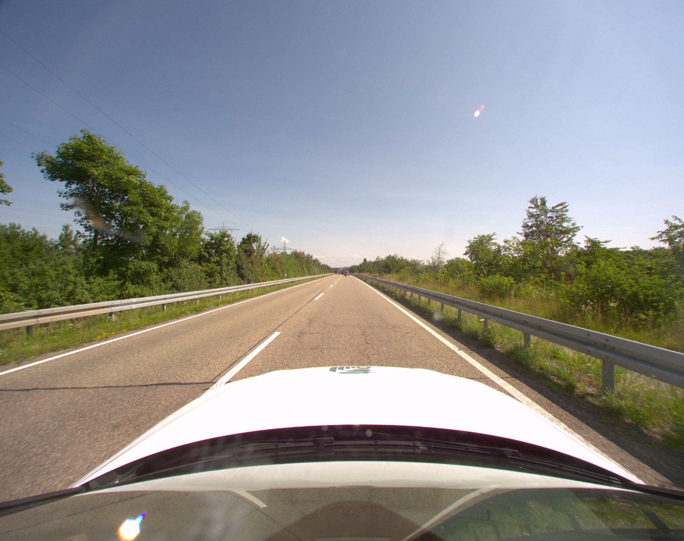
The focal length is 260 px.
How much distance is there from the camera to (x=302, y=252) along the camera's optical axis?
6041cm

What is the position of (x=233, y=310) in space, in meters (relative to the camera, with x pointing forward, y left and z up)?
(10.54, 4.64, -1.68)

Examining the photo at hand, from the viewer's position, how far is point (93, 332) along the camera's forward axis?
6420mm

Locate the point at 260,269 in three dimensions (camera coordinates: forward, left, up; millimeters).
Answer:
(27658, 9333, -11)

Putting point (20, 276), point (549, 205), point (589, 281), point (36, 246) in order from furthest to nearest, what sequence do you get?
point (36, 246) → point (549, 205) → point (20, 276) → point (589, 281)

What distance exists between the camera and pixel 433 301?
1063cm

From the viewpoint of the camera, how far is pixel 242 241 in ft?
88.4

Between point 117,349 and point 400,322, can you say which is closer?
point 117,349

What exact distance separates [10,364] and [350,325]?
663 centimetres

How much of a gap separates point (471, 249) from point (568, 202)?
6816mm

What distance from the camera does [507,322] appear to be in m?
4.76

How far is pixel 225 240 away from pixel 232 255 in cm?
186

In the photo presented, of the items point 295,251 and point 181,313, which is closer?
point 181,313

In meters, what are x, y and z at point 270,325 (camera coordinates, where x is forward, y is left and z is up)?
(7.45, 2.23, -1.61)

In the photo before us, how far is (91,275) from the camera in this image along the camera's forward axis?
1117cm

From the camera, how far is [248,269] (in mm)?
24970

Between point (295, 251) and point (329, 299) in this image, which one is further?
point (295, 251)

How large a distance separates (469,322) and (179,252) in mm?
17459

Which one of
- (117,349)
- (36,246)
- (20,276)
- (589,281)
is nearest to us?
(117,349)

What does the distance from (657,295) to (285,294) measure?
16558 mm

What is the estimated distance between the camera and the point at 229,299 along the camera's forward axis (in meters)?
13.4

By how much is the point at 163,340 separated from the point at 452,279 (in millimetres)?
19816

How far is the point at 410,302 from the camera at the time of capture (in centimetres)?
1091
